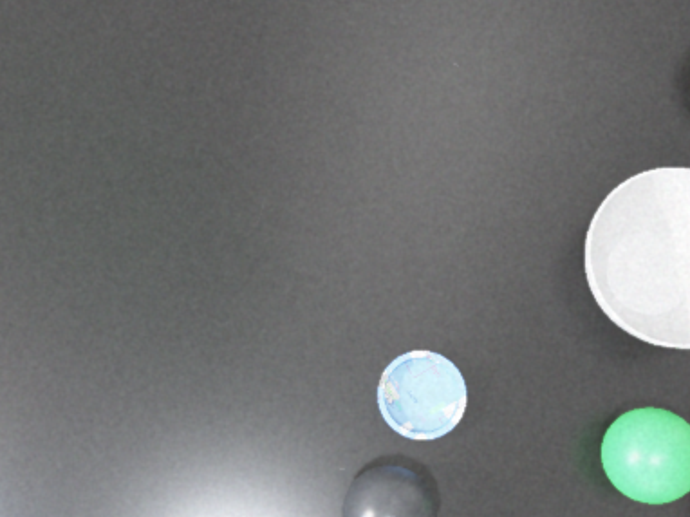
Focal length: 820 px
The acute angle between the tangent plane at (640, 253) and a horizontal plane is 0°.
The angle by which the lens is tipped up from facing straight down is 13°.
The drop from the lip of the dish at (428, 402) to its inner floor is 11 millimeters.
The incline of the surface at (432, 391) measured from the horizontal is 0°.
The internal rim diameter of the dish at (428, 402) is 57 millimeters.
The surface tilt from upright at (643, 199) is 30°.
